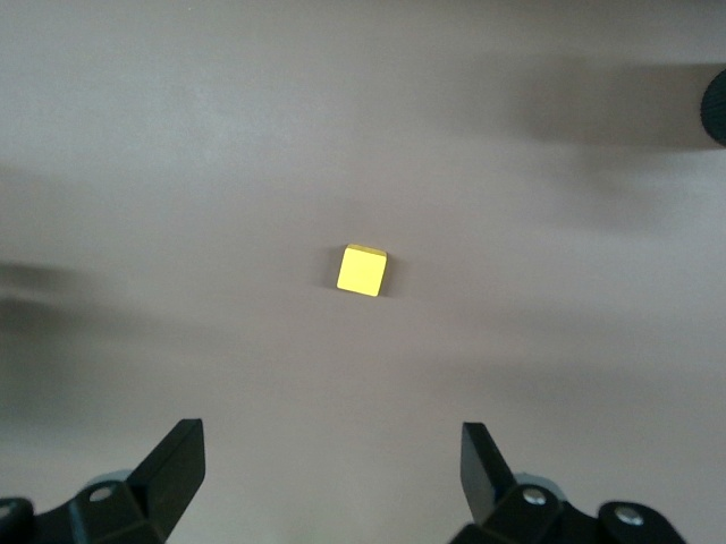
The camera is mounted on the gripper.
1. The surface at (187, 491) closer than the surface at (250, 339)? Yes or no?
Yes
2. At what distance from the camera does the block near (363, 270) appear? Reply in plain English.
About 51.7 cm from the camera.
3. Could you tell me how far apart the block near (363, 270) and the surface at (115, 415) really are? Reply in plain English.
Looks like 42.5 cm.
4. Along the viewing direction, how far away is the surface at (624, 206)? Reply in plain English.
About 53.4 cm.
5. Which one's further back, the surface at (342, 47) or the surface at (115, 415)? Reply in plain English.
Probably the surface at (115, 415).
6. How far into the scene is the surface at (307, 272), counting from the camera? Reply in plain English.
Approximately 57.1 cm.
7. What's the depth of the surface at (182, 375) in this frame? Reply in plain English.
It's about 60.6 cm away.
